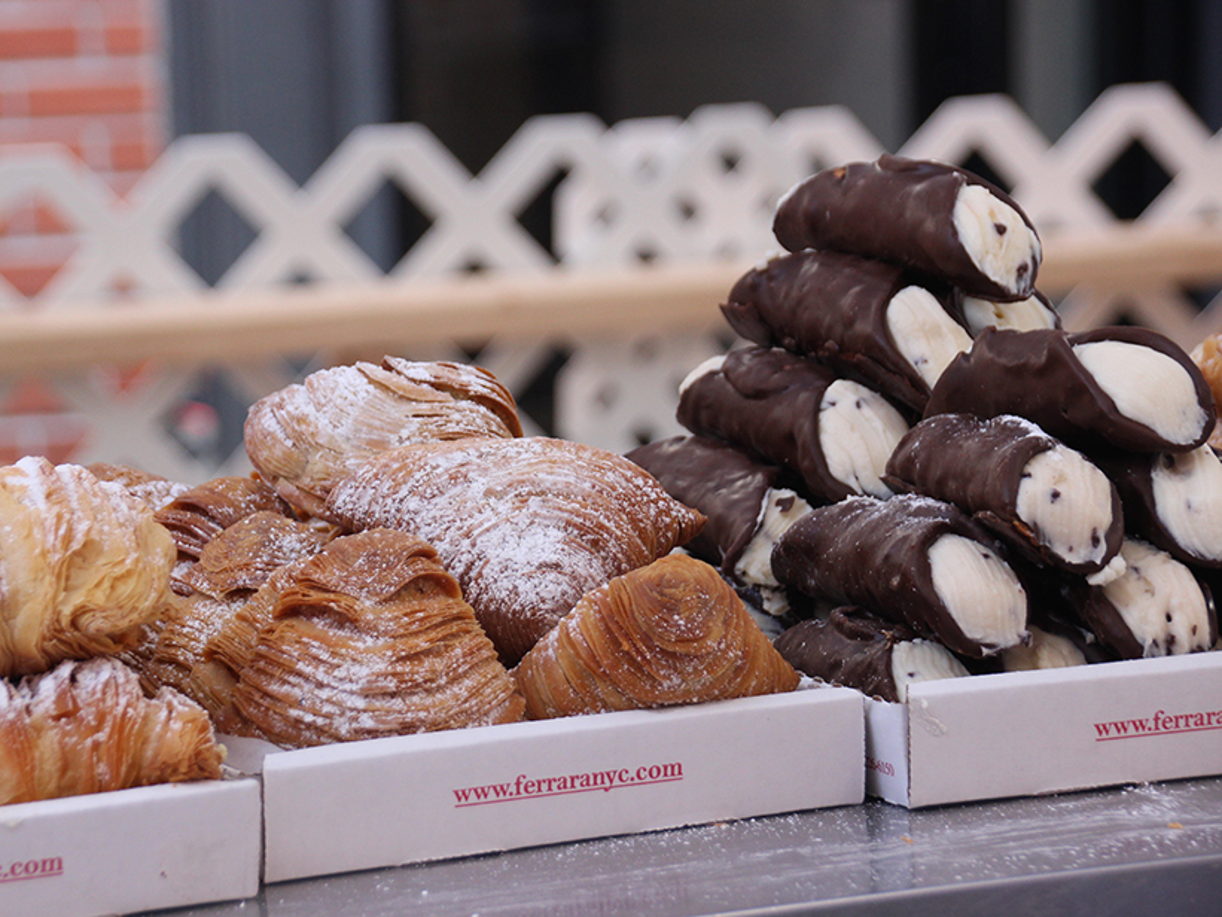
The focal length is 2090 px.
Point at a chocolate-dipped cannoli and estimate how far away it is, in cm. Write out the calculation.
Pixel: (916, 224)
Edges: (785, 197), (1038, 250)
Size in pixels = √((1038 − 785)² + (250 − 197)²) = 258 px
Real size ≈ 9.4 cm
Depth = focal length × real size / size in pixels = 2090 × 9.4 / 258 = 76.1 cm
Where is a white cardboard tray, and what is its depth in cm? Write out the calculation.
Pixel: (557, 782)
Edges: (267, 818), (861, 742)
Size in pixels = √((861 − 267)² + (818 − 742)²) = 599 px
Real size ≈ 18.8 cm
Depth = focal length × real size / size in pixels = 2090 × 18.8 / 599 = 65.6 cm
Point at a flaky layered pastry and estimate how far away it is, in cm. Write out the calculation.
Pixel: (518, 521)
Edges: (331, 497), (688, 539)
Size in pixels = √((688 − 331)² + (539 − 497)²) = 359 px
Real size ≈ 12.6 cm
Depth = focal length × real size / size in pixels = 2090 × 12.6 / 359 = 73.4 cm
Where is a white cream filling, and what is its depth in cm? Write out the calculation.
Pixel: (1146, 387)
Edges: (1084, 343), (1201, 438)
Size in pixels = √((1201 − 1084)² + (438 − 343)²) = 151 px
Real size ≈ 5.0 cm
Depth = focal length × real size / size in pixels = 2090 × 5.0 / 151 = 69.2 cm
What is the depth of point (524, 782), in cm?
65.1
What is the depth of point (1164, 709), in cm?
69.6
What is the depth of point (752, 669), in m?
0.681
